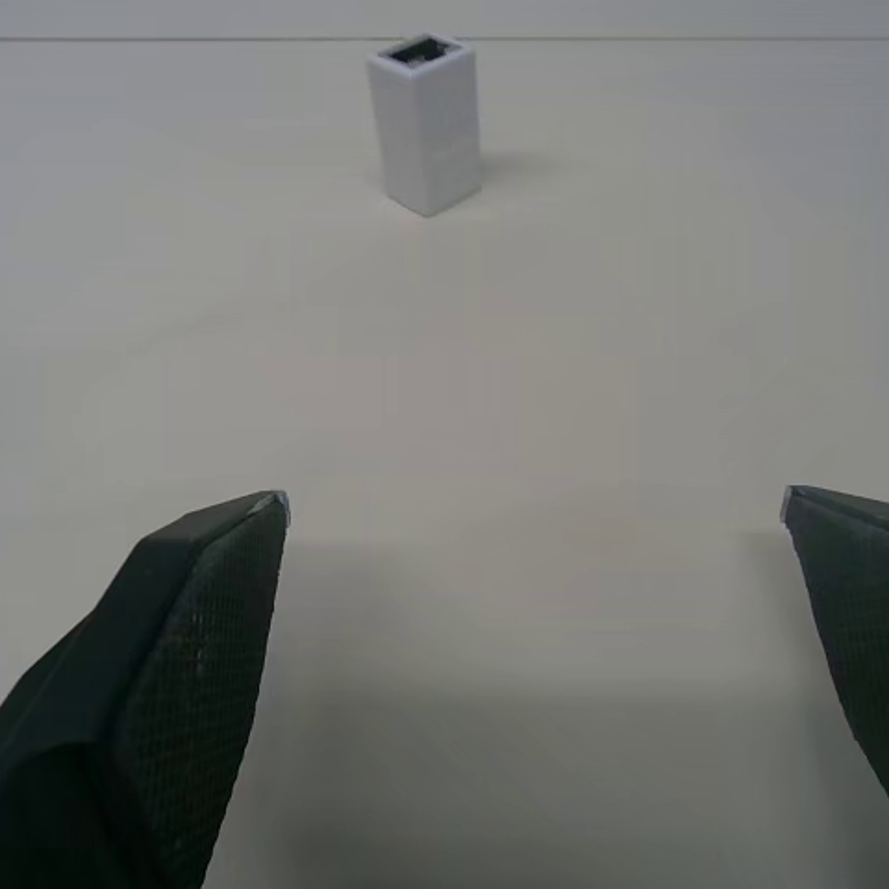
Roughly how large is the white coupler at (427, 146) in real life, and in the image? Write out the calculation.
Actual span ≈ 3.8 cm
Opposite edges: (418, 36), (433, 215)
Apparent span = √((433 − 418)² + (215 − 36)²) = 180 px
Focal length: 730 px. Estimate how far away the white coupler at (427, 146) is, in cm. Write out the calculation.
Distance = focal length × actual span ÷ apparent span = 730 × 3.8 ÷ 180 = 15.4 cm
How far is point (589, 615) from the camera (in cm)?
10.1
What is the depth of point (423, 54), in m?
0.16
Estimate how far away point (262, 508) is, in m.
0.09
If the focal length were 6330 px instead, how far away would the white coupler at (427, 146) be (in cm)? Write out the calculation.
Distance = focal length × actual span ÷ apparent span = 6330 × 3.8 ÷ 180 = 133.6 cm
